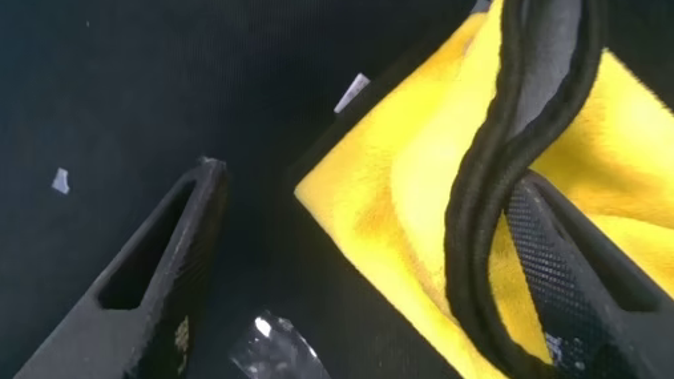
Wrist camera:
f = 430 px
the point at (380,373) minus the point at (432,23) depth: -37 millimeters
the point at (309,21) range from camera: 251 millimeters
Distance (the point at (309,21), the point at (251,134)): 74 millimeters
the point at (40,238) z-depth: 252 millimeters
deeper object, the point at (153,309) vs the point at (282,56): the point at (282,56)
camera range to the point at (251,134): 241 millimeters
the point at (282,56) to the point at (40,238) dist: 179 millimeters
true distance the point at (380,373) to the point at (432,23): 182 millimeters
